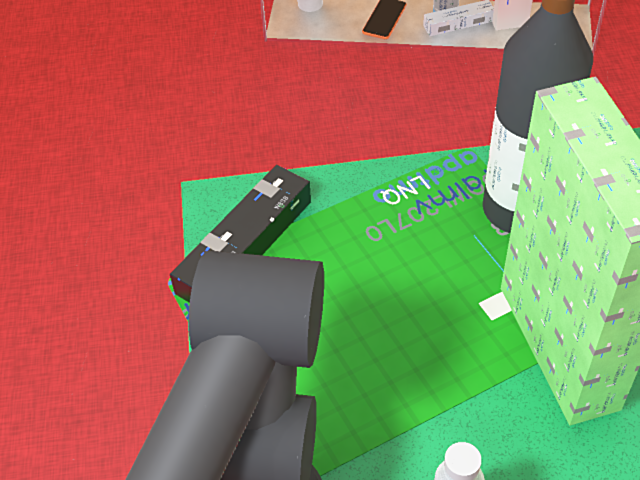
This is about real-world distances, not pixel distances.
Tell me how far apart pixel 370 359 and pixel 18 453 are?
1.111 meters

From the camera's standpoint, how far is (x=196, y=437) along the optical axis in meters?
0.733

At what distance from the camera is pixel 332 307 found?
3.548 feet

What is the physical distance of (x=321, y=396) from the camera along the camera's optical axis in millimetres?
1014

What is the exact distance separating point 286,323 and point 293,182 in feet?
1.397

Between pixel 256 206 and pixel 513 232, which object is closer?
pixel 513 232

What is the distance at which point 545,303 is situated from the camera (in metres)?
0.962

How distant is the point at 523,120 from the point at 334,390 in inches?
13.25

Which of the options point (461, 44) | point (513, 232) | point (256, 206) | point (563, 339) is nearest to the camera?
point (563, 339)

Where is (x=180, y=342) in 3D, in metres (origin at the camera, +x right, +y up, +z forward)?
(-0.290, -0.213, 2.045)

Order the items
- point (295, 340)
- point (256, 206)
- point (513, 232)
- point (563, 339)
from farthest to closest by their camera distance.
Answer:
point (256, 206)
point (513, 232)
point (563, 339)
point (295, 340)

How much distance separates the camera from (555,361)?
0.975 metres

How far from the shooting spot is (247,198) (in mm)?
1132

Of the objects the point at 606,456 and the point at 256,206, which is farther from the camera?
the point at 256,206

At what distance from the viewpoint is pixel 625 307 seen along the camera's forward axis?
82.5 centimetres

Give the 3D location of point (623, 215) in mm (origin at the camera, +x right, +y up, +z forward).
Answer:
(235, 19, 764)

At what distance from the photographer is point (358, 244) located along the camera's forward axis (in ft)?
3.721

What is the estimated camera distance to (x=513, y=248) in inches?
39.89

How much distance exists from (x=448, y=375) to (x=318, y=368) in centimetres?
13.6

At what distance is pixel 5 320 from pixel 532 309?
1411 mm

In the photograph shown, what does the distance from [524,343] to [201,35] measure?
181.3cm

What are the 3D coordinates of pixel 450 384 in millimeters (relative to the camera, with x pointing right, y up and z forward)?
(135, -149, 1016)

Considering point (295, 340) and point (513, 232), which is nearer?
point (295, 340)
